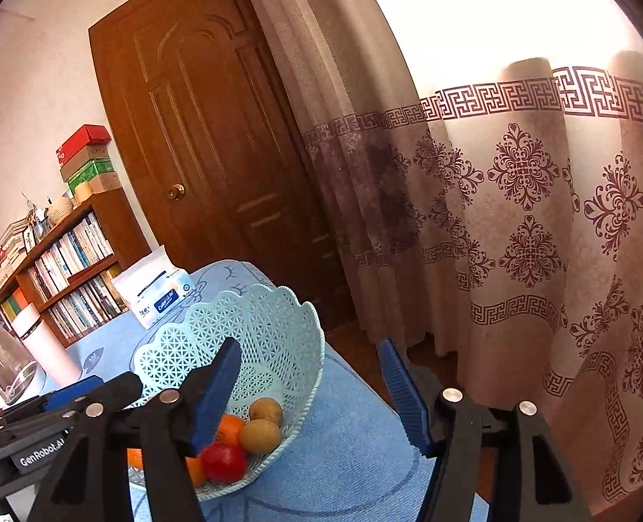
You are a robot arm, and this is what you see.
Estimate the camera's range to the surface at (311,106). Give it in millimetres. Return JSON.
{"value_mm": 684}
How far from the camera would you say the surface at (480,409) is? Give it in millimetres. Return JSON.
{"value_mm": 65}
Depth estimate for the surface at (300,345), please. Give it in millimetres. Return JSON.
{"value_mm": 216}
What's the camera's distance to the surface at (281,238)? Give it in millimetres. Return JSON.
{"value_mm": 1192}
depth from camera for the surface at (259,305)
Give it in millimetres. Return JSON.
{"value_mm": 262}
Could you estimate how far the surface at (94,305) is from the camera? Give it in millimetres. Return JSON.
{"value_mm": 968}
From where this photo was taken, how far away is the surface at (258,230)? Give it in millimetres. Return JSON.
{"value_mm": 1161}
